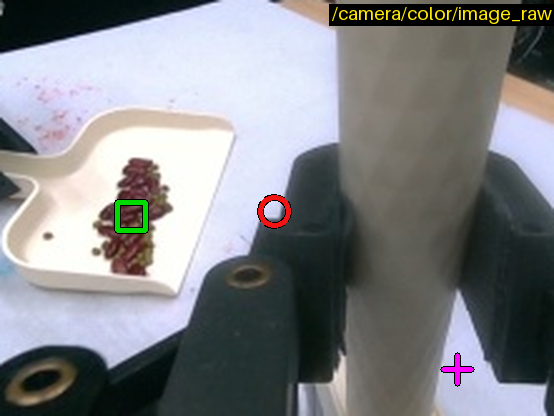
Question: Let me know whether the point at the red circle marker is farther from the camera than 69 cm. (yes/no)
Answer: No

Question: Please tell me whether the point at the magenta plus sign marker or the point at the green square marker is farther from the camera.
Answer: The point at the green square marker

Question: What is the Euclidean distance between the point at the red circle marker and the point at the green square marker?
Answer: About 9.2 cm

